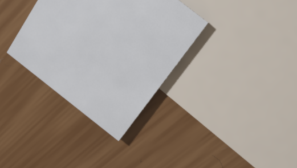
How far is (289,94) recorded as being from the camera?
250 millimetres

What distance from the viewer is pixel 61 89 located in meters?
0.279

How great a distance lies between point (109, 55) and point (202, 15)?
6.5 cm

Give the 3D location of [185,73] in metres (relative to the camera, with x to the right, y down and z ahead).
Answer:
(0.024, -0.007, 0.263)

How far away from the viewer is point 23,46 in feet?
0.920

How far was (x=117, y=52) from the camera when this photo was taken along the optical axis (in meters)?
0.265

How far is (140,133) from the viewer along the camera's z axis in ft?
0.913

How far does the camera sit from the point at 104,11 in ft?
0.862

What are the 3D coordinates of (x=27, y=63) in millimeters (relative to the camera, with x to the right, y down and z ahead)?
(-83, -14, 282)

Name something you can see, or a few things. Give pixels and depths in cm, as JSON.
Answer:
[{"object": "tile", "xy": [105, 40], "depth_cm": 26.6}]

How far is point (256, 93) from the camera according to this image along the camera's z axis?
0.834 ft

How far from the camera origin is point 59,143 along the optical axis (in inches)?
11.58
